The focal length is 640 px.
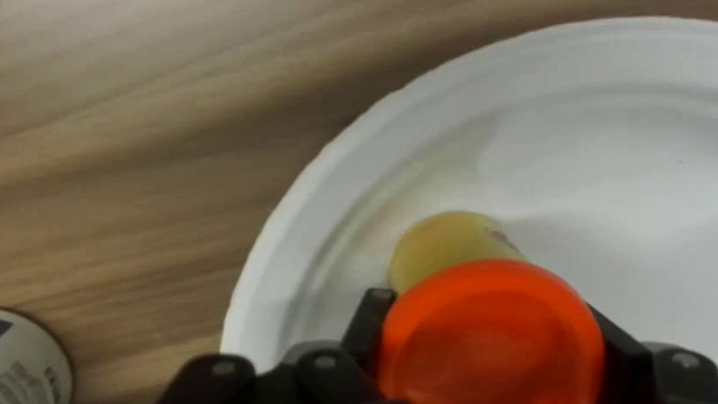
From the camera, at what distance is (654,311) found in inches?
7.50

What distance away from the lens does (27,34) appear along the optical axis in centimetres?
16.8

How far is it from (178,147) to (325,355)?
0.273 feet

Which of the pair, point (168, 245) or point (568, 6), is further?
point (168, 245)

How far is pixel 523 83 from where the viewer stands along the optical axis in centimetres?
16.2

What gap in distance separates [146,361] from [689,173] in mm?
170

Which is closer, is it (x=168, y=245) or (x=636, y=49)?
(x=636, y=49)

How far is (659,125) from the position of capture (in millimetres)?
171

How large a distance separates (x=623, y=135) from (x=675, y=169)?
1.9 centimetres

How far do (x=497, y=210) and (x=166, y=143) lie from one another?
0.095m

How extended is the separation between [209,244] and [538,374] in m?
0.099

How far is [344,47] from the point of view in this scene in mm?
169

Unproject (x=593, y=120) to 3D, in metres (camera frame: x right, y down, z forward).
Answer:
(0.062, -0.021, 0.171)

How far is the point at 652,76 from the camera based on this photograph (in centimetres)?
16.1

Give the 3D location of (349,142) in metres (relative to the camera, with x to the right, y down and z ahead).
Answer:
(-0.002, -0.015, 0.161)

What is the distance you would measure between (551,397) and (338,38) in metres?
0.102

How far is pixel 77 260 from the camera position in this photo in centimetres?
18.8

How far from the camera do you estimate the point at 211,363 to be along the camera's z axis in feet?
0.379

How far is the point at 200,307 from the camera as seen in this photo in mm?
192

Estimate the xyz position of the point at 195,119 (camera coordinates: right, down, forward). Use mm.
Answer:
(-45, -23, 175)
